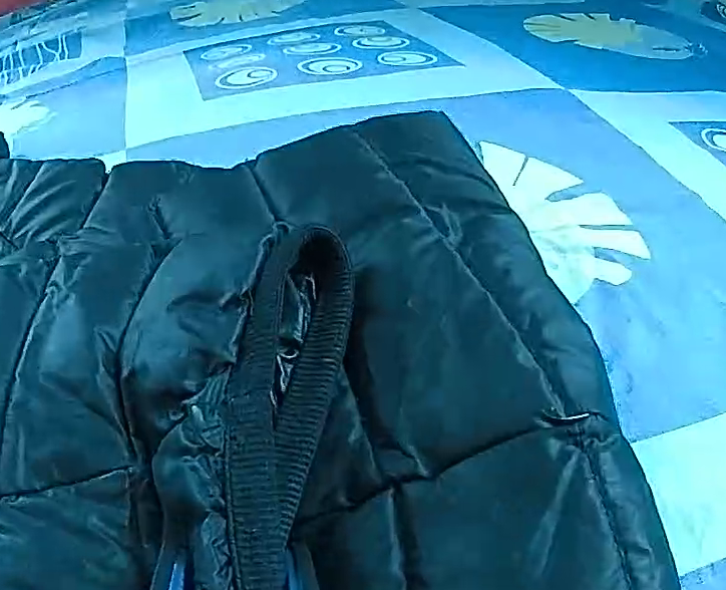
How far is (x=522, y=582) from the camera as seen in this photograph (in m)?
0.097

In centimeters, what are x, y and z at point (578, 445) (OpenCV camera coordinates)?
(4.3, 2.7, 11.4)

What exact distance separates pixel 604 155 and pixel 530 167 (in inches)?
1.71

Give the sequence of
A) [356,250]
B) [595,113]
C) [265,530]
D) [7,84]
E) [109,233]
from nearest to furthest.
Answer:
[265,530], [356,250], [109,233], [595,113], [7,84]

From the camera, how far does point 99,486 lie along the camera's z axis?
0.387 feet

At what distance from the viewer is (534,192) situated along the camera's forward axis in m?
0.249

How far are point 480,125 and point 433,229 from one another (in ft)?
0.502

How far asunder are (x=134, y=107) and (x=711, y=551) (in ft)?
1.184

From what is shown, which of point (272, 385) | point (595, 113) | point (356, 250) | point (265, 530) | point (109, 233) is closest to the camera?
point (265, 530)

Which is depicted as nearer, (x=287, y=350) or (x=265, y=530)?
(x=265, y=530)

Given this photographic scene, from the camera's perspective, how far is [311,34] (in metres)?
0.437

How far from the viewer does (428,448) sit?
0.119m

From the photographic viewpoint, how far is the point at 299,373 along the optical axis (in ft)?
0.422

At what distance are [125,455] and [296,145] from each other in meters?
0.128

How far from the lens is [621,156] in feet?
0.903

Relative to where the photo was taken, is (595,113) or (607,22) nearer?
(595,113)

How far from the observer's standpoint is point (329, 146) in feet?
0.678

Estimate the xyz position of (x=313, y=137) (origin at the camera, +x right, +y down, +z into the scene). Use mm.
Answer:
(-16, -56, 213)

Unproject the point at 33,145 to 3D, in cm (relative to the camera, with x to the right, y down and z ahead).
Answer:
(-19.1, -9.8, 32.6)

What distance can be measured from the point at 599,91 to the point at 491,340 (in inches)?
10.63

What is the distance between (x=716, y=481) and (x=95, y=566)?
0.510ft

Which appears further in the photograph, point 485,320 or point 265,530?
point 485,320

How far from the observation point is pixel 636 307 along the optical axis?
0.194 meters
